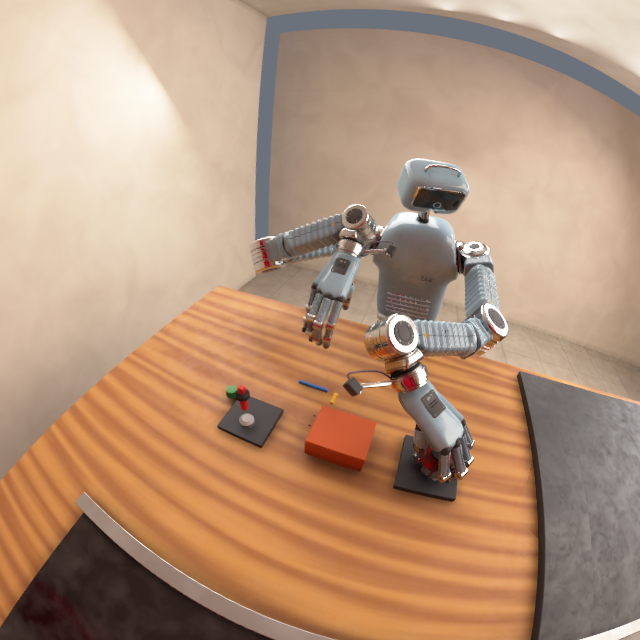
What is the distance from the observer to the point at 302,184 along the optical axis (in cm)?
280.9

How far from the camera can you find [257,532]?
1.192 ft

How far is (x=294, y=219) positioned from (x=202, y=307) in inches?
95.61

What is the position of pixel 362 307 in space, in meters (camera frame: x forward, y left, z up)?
(2.697, -0.397, 0.117)

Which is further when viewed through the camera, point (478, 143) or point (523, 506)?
point (478, 143)

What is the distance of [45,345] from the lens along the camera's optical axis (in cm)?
100.3

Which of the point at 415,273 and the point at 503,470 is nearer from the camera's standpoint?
the point at 503,470

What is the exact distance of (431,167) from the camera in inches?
24.89

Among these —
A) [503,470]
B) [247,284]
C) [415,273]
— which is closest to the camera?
[503,470]

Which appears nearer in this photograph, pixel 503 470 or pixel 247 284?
pixel 503 470

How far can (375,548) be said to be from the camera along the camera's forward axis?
352 millimetres

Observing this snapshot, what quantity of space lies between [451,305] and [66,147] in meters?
3.394

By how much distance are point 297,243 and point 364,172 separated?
2.270 m

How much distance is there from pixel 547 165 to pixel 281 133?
2.649m

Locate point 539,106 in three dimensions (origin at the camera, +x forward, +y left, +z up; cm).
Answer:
(156.0, -196.4, 191.0)

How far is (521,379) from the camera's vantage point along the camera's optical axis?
668 mm

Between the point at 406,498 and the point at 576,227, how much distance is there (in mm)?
3069

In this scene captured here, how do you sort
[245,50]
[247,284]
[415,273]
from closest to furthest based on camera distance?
[415,273] → [245,50] → [247,284]

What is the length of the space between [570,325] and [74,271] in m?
4.325

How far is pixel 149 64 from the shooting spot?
38.59 inches

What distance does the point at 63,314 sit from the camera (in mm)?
1090

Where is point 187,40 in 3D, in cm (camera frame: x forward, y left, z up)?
(109.2, 84.2, 177.7)

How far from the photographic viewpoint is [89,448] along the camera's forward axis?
0.417m
